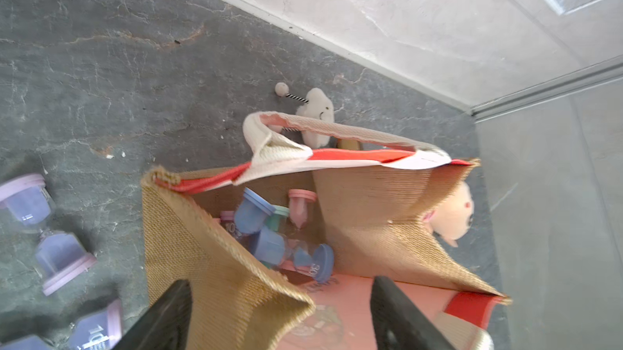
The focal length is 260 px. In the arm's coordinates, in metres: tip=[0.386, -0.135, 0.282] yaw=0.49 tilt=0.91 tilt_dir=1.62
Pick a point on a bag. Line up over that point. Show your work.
Bag: at (379, 190)
Going straight down, the gripper lands at: (176, 258)
Offset right in the picture ≈ 0.159 m
Offset up in the picture ≈ 0.062 m
Picture right, in the arm's axes = (cos(yaw), sin(yaw)) = (cos(0.49), sin(0.49)) = (0.882, 0.471)
Picture up, in the arm's axes = (-sin(yaw), cos(yaw)) = (-0.471, 0.882)
Move = offset right × picture right + offset up × picture up = 0.159 × (0.882, 0.471) + 0.062 × (-0.471, 0.882) = (0.111, 0.130) m
New position = tip + move = (0.386, -0.135) + (0.111, 0.130) = (0.497, -0.005) m
Distance to move = √(0.111² + 0.130²) = 0.171 m
Lined up before moving (within 0.02 m)? 0.171 ≥ 0.02, so no
